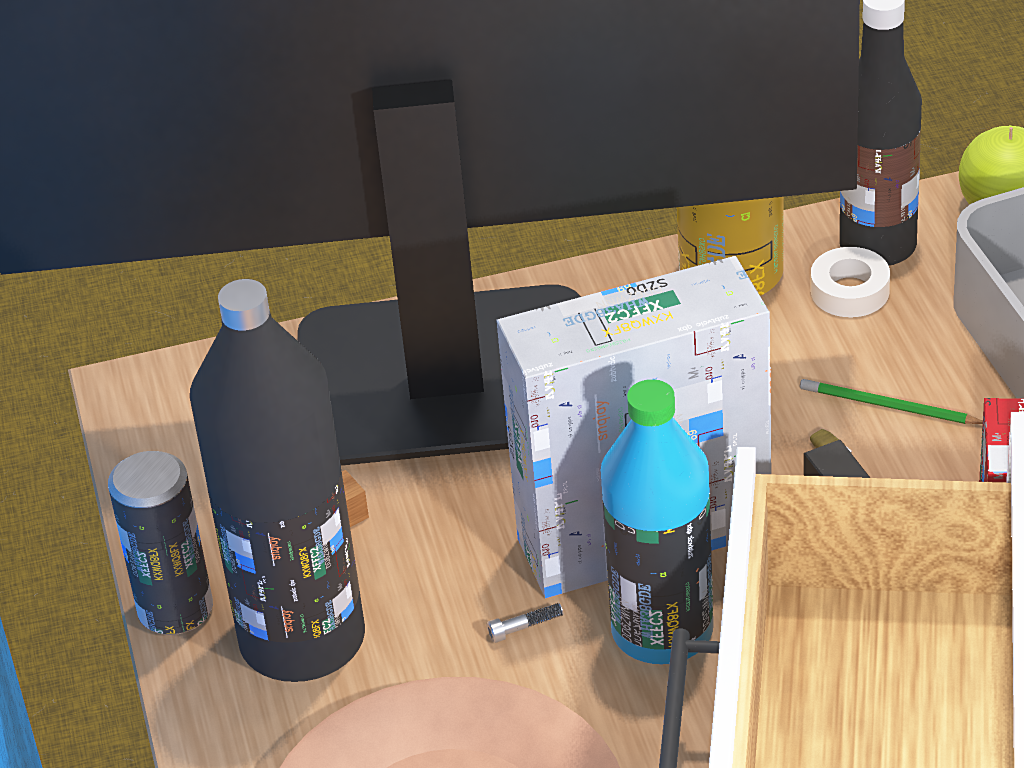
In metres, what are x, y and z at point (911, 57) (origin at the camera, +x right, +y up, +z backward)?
(0.527, 0.430, -3.828)

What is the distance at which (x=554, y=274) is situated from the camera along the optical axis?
2258mm

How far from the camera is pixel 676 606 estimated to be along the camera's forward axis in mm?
1921

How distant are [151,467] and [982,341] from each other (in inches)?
25.00

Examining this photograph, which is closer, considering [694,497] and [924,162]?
[694,497]

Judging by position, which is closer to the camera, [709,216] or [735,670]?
[735,670]

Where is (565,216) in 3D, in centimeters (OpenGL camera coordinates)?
(3.8, 12.0, -207.7)

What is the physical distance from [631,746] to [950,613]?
236 millimetres

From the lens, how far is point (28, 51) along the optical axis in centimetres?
194.6

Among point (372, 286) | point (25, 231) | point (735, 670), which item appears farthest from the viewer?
point (372, 286)

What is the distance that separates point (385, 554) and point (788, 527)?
29.7 centimetres

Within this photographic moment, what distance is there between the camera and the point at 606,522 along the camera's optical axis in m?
1.898

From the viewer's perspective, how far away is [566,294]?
87.60 inches

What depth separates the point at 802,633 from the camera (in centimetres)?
194.6

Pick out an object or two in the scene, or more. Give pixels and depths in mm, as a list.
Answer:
- monitor [405, 153]: 1995 mm
- bottle [656, 529]: 1869 mm

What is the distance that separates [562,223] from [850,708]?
1.788 m

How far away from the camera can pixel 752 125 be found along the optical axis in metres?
2.034

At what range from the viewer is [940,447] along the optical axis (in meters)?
2.091
